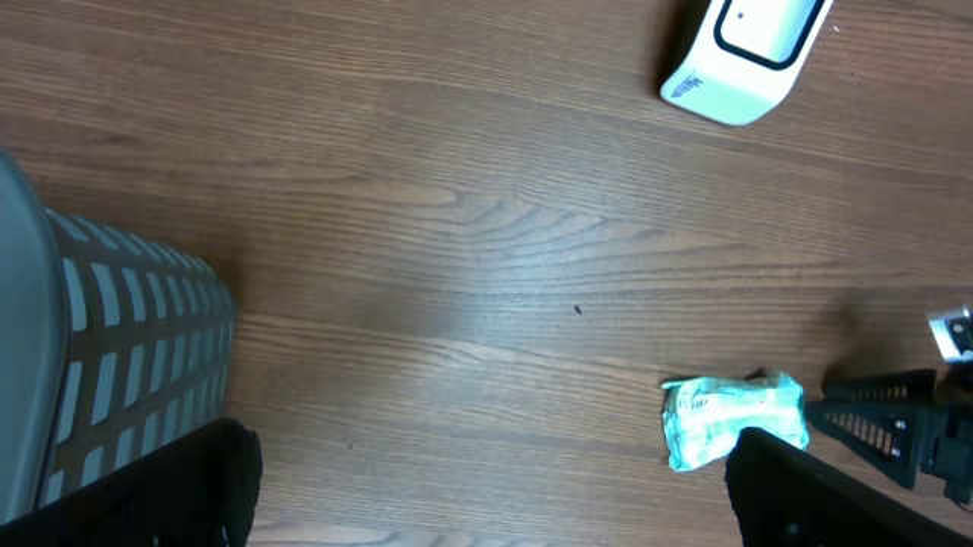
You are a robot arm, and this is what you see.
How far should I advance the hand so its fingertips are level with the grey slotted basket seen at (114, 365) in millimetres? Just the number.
85

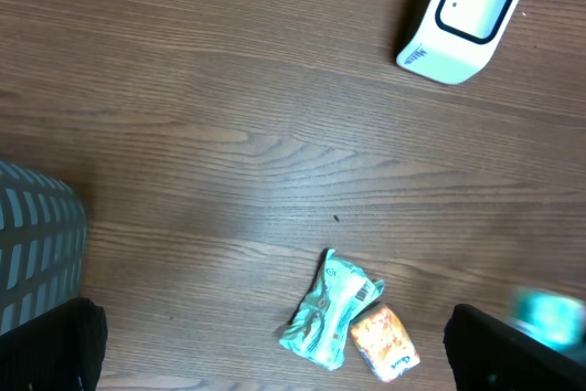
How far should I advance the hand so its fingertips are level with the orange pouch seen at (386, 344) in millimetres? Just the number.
216

